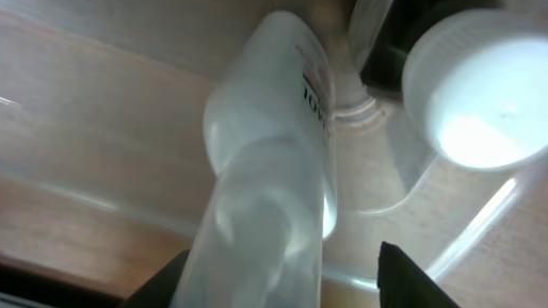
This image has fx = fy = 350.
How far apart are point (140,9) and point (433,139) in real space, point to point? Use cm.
16.5 centimeters
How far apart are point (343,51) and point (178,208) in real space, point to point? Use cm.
15.8 centimeters
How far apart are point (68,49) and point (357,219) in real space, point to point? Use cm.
20.8 centimeters
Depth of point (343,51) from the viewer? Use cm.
17.7 centimeters
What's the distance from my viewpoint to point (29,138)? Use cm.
23.4 centimeters
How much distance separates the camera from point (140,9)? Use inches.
7.0 inches
